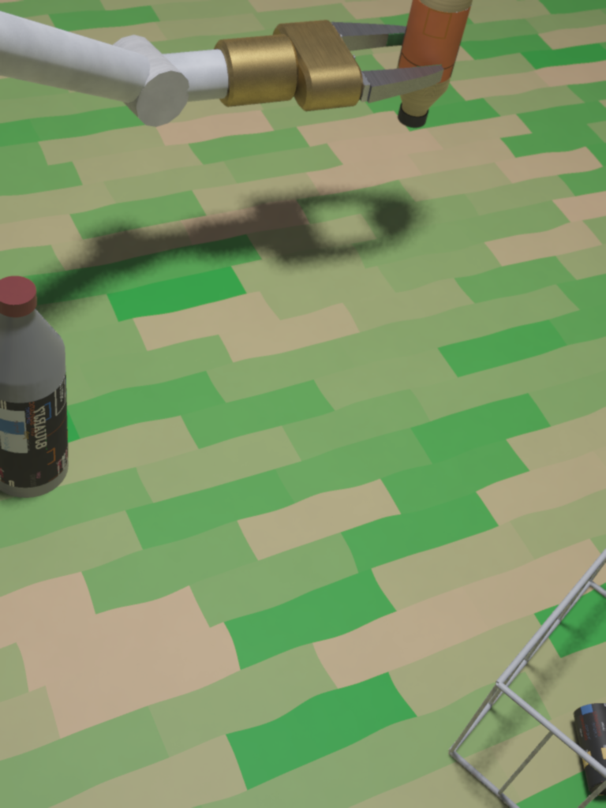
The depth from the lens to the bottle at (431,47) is 95.8 cm.
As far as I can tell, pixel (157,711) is 77.9 cm from the camera.
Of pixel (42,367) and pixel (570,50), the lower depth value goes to pixel (42,367).
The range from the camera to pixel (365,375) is 103.6 cm.
